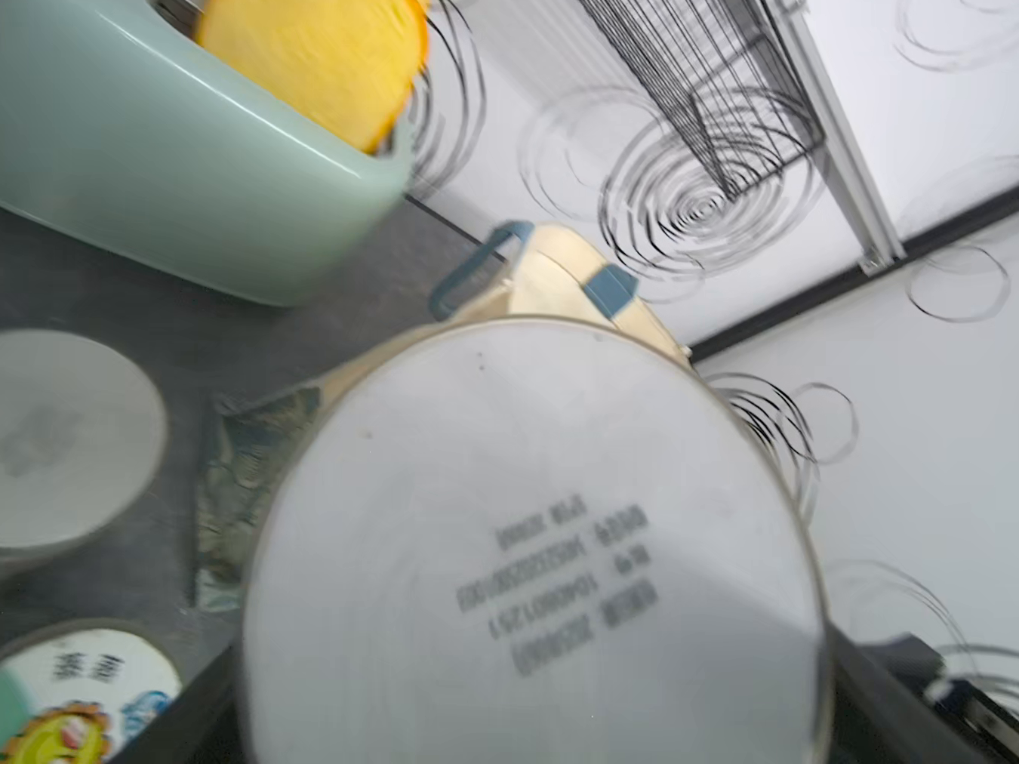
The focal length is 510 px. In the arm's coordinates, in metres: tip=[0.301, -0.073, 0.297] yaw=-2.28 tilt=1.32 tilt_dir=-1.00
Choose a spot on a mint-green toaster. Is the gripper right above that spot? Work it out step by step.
Mint-green toaster: pixel (90, 120)
Where the gripper would land: (531, 604)
Gap right in the picture ≈ -0.130 m
Gap up in the picture ≈ 0.216 m
Picture right, in the arm's axes = (cos(yaw), sin(yaw)) = (cos(-2.28), sin(-2.28)) = (-0.651, -0.759)
Picture up, in the arm's axes = (-sin(yaw), cos(yaw)) = (0.759, -0.651)
Move = gap right × picture right + gap up × picture up = -0.130 × (-0.651, -0.759) + 0.216 × (0.759, -0.651) = (0.249, -0.042) m
Target = tip + move = (0.301, -0.073) + (0.249, -0.042) = (0.550, -0.115) m
Length of the move = √(0.249² + (-0.042)²) = 0.253 m
Lined up (within 0.02 m)? 0.253 ≥ 0.02, so no
